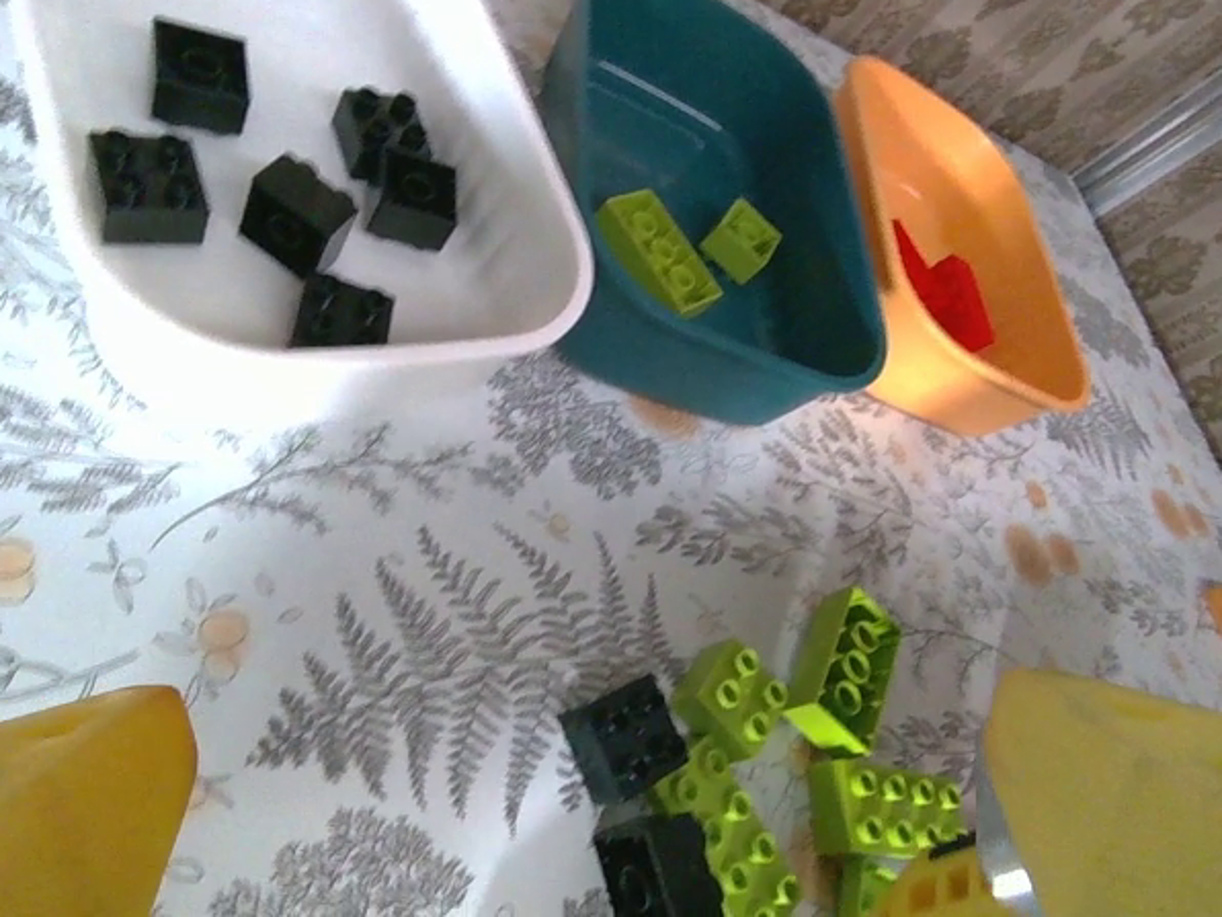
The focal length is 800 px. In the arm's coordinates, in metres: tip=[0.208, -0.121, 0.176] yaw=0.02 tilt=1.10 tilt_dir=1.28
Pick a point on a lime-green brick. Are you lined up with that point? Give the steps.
Lime-green brick: at (849, 641)
Going straight down, the gripper lands at: (272, 834)
Offset right in the picture: about 0.214 m
Offset up in the picture: about 0.078 m
Picture right, in the arm's axes = (cos(yaw), sin(yaw)) = (cos(0.02), sin(0.02)) = (1.000, 0.020)
Picture up, in the arm's axes = (-sin(yaw), cos(yaw)) = (-0.020, 1.000)
Move = offset right * picture right + offset up * picture up = 0.214 * (1.000, 0.020) + 0.078 * (-0.020, 1.000) = (0.212, 0.082) m
Target = tip + move = (0.208, -0.121) + (0.212, 0.082) = (0.420, -0.039) m
Length of the move = sqrt(0.212^2 + 0.082^2) = 0.227 m
Lined up (within 0.02 m)? 0.227 >= 0.02, so no
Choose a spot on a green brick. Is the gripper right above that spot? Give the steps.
Green brick: at (741, 245)
Going straight down, the gripper lands at: (272, 834)
Offset right in the picture: about 0.176 m
Offset up in the picture: about 0.275 m
Picture right, in the arm's axes = (cos(yaw), sin(yaw)) = (cos(0.02), sin(0.02)) = (1.000, 0.020)
Picture up, in the arm's axes = (-sin(yaw), cos(yaw)) = (-0.020, 1.000)
Move = offset right * picture right + offset up * picture up = 0.176 * (1.000, 0.020) + 0.275 * (-0.020, 1.000) = (0.170, 0.279) m
Target = tip + move = (0.208, -0.121) + (0.170, 0.279) = (0.378, 0.158) m
Length of the move = sqrt(0.170^2 + 0.279^2) = 0.327 m
Lined up (within 0.02 m)? 0.327 >= 0.02, so no
